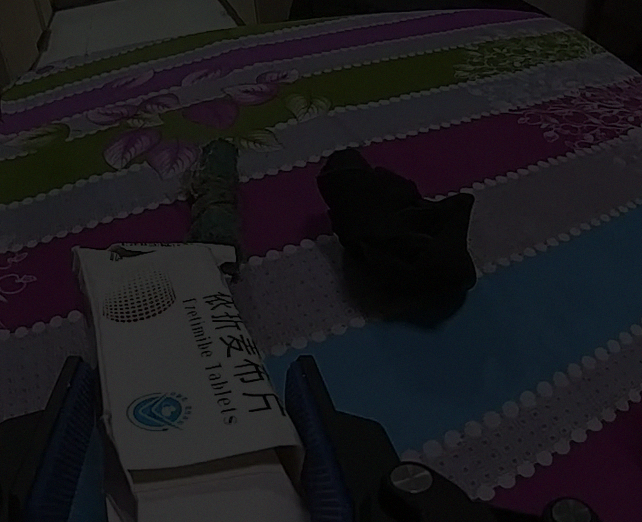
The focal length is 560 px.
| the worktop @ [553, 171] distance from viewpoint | 0.315 meters |
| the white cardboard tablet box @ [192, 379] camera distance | 0.115 meters |
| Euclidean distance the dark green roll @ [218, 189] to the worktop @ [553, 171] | 0.199 meters |
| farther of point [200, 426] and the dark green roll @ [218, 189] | The dark green roll @ [218, 189] |
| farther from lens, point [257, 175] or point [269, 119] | Point [269, 119] |
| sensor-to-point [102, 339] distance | 0.126 meters |
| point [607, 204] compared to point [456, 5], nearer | Point [607, 204] |
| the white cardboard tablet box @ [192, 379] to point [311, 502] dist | 0.039 meters |
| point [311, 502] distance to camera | 0.092 meters |
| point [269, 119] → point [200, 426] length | 0.296 meters |
